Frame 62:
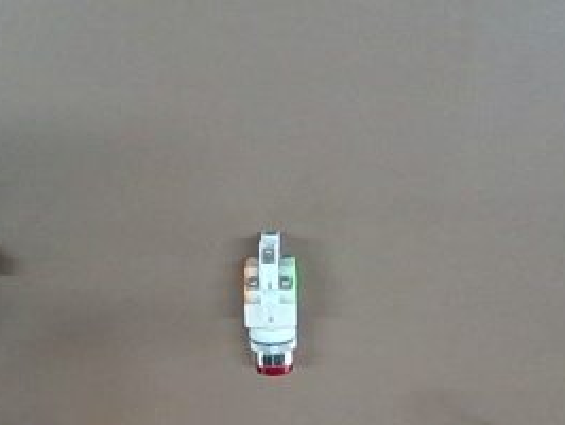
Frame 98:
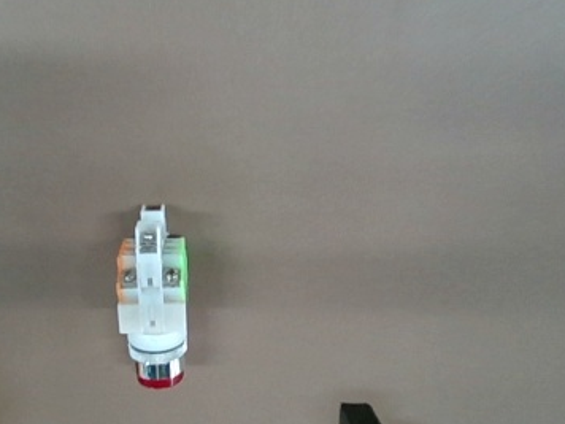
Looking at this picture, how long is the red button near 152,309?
3.4 inches

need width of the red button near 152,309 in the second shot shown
1.2 inches

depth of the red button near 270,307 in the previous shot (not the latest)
18.7 inches

